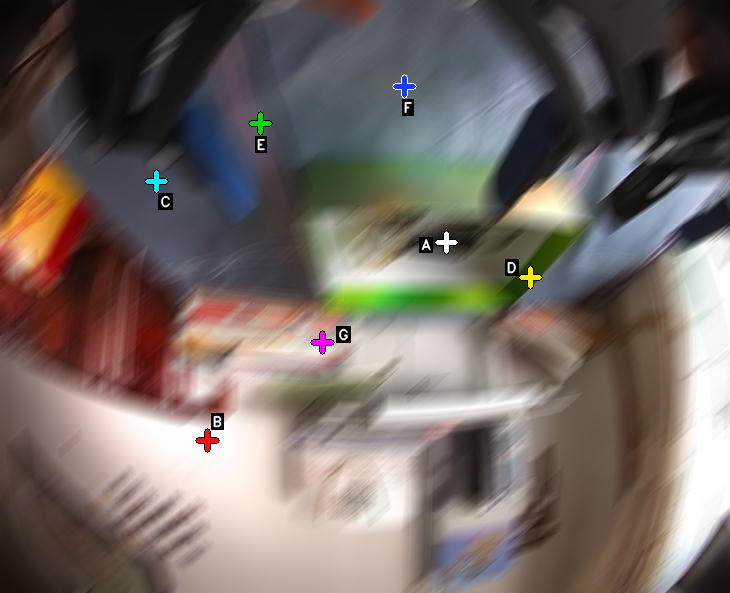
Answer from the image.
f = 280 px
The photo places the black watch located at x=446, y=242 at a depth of 357 mm.
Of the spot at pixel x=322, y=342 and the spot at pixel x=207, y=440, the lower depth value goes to the spot at pixel x=322, y=342.
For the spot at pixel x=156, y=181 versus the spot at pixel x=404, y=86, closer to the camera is the spot at pixel x=404, y=86.
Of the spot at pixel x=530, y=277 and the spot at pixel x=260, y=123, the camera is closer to the spot at pixel x=260, y=123.
